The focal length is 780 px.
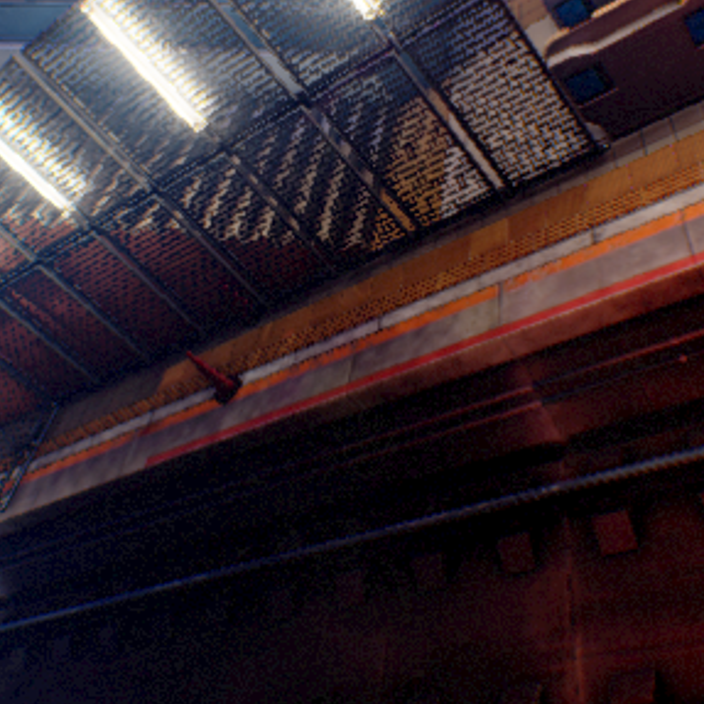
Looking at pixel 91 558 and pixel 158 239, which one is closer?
pixel 158 239

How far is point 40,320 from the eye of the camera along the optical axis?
12511 millimetres

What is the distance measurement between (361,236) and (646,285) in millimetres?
3974

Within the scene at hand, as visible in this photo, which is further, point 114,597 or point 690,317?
point 114,597

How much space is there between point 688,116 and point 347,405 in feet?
16.5

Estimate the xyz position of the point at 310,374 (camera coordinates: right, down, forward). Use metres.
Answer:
(-0.52, 0.18, 9.96)

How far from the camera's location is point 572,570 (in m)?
7.67

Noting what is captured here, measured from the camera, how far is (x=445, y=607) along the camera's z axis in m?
8.30

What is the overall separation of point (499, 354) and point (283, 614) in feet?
12.7

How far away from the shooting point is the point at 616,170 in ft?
28.2

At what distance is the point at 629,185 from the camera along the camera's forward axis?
833cm

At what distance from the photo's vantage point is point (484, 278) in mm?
8929

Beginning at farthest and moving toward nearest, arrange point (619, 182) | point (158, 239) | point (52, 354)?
point (52, 354), point (158, 239), point (619, 182)

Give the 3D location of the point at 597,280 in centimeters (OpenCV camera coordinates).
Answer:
(242, -77, 781)

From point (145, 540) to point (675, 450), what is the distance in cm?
758

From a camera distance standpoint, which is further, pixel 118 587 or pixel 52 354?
pixel 52 354

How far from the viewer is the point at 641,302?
298 inches

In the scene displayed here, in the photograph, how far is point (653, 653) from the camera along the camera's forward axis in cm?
682

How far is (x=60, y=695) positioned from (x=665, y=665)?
8.03 m

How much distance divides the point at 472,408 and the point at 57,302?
7.22 meters

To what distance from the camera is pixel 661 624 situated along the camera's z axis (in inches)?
272

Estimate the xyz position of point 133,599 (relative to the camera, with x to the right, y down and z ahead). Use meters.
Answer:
(-2.90, 3.13, 11.11)

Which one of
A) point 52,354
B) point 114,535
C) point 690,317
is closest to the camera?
point 690,317
